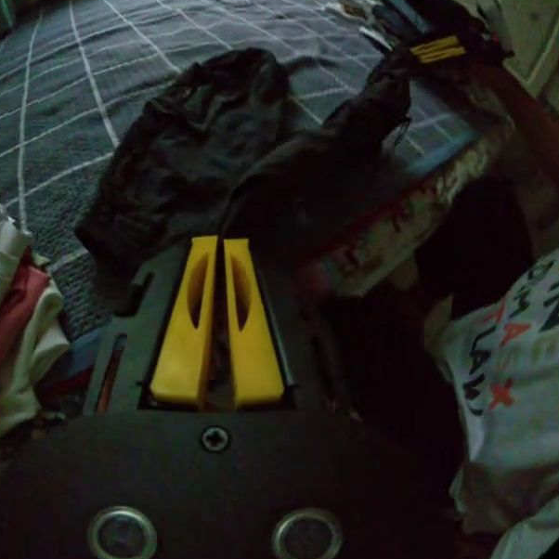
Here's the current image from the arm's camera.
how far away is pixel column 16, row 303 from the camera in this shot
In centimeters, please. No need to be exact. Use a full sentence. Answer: From where the picture was taken, pixel column 16, row 303 is about 19 centimeters away.
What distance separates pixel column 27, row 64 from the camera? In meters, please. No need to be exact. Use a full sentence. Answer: Seen from the camera, pixel column 27, row 64 lies at a depth of 0.37 meters.
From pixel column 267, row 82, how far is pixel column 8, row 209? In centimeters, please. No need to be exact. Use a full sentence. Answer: The vector from pixel column 267, row 82 to pixel column 8, row 209 has a length of 52 centimeters.
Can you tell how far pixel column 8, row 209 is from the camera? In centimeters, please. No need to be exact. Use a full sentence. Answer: Pixel column 8, row 209 lies at roughly 26 centimeters from the camera.
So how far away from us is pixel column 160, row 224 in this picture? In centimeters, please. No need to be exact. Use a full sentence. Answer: In this image, the depth of pixel column 160, row 224 is roughly 30 centimeters.
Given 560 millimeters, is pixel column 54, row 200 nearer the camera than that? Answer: Yes.
